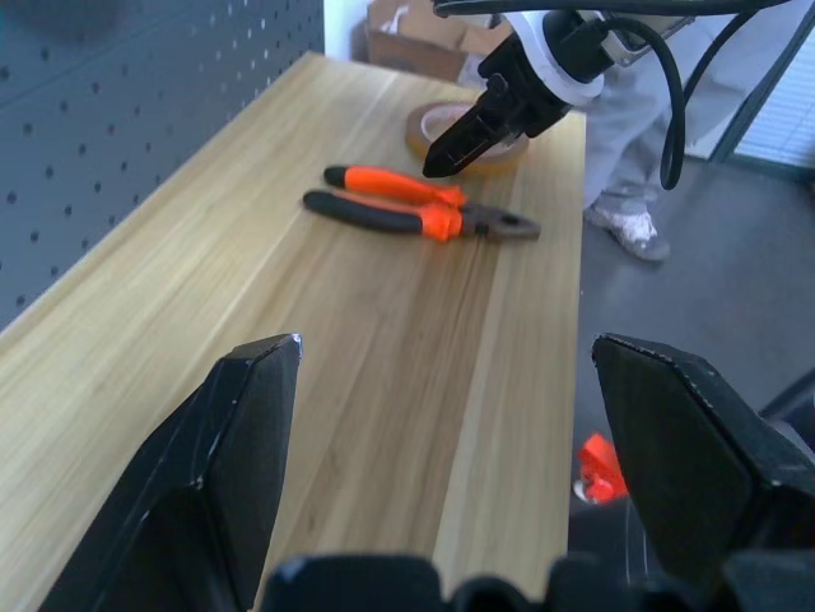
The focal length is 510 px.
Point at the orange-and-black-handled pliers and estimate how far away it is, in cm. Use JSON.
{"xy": [423, 209], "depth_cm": 34.4}
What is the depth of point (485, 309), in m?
0.314
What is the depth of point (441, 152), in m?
0.368
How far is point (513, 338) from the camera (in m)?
0.300
